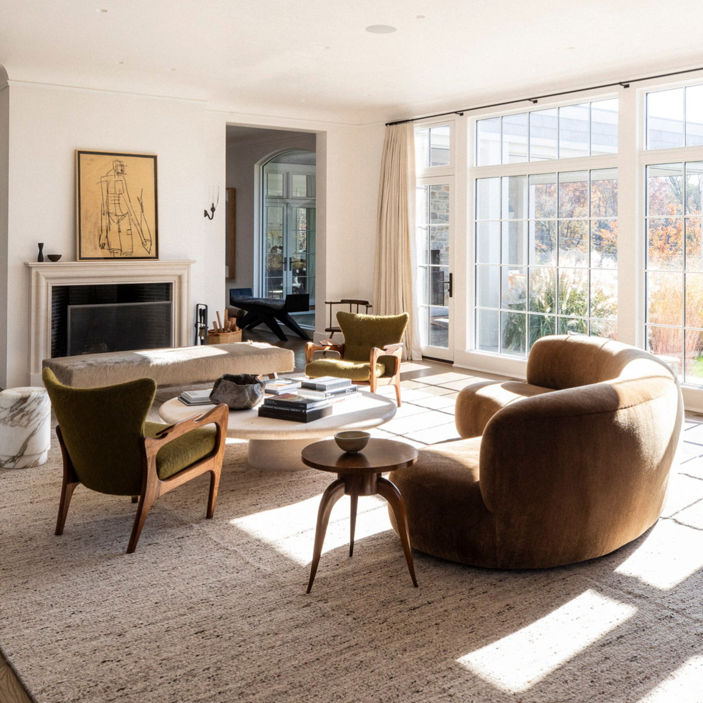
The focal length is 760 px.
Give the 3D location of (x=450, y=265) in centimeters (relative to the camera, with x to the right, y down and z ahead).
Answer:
(112, -97, 862)

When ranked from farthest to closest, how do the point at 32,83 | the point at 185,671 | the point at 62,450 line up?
the point at 32,83, the point at 62,450, the point at 185,671

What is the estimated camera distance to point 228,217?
504 inches

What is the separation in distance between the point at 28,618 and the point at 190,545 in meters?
0.85

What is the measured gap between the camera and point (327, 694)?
2316mm

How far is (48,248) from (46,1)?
2.85 meters

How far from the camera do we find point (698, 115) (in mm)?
6191

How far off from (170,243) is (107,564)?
5272 millimetres

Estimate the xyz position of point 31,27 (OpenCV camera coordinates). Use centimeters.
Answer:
(-237, -240, 561)

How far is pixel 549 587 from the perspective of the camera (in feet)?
9.99

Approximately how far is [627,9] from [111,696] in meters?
5.10

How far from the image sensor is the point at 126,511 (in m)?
3.96

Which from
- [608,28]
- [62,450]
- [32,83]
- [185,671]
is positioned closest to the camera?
[185,671]

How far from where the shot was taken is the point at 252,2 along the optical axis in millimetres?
5012

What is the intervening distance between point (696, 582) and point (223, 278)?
6537mm

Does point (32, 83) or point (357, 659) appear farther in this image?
point (32, 83)

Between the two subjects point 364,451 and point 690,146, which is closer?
point 364,451

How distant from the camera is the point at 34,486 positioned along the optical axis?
4383 millimetres

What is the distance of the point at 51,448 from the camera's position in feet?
17.3

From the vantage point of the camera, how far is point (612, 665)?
2.48 m

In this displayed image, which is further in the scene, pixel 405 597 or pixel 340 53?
pixel 340 53

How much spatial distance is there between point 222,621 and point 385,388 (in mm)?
4652

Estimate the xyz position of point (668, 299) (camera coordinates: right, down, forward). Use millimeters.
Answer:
(2733, -452, 6543)
